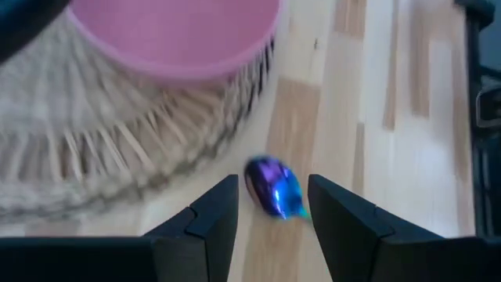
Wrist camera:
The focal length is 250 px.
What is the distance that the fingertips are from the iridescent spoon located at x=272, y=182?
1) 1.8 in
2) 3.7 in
2

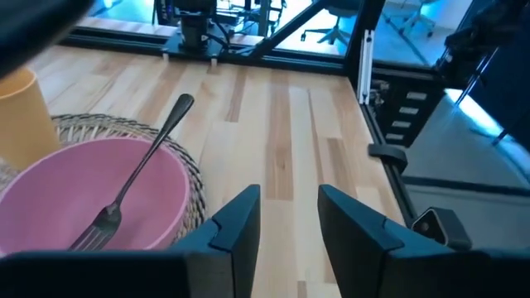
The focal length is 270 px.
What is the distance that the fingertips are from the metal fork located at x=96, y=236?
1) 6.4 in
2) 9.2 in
2

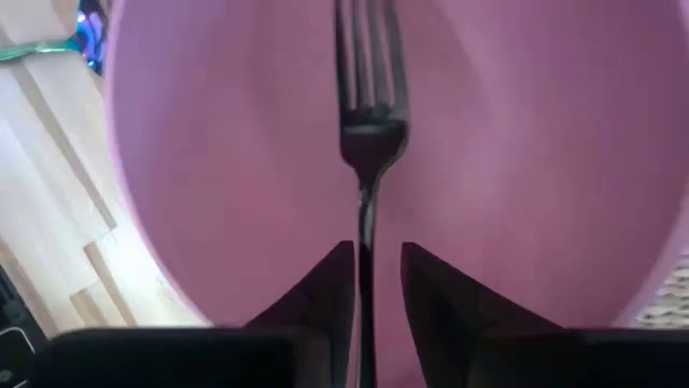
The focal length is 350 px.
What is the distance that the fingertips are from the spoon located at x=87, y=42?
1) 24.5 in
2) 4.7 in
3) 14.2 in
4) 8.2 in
4

